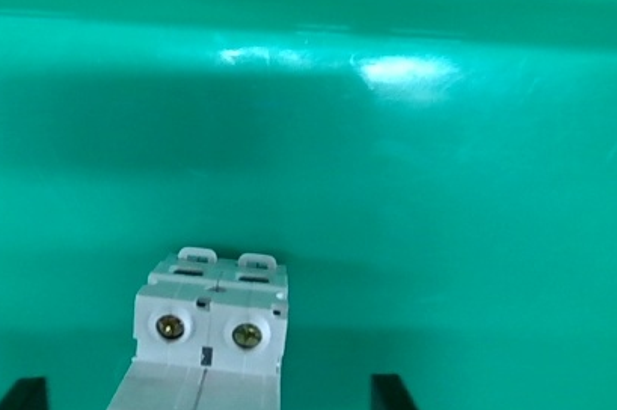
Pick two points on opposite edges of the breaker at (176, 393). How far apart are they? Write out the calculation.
Actual span ≈ 3.6 cm
Endpoints: (116, 389), (280, 400)
Apparent span = √((280 − 116)² + (400 − 389)²) = 164 px
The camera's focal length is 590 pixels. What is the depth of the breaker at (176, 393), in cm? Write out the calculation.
Depth = focal length × actual span ÷ apparent span = 590 × 3.6 ÷ 164 = 13.0 cm
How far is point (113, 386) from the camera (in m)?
0.184
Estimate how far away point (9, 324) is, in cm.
18.3
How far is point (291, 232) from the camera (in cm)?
17.3
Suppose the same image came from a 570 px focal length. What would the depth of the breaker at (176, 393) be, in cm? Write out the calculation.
Depth = focal length × actual span ÷ apparent span = 570 × 3.6 ÷ 164 = 12.5 cm
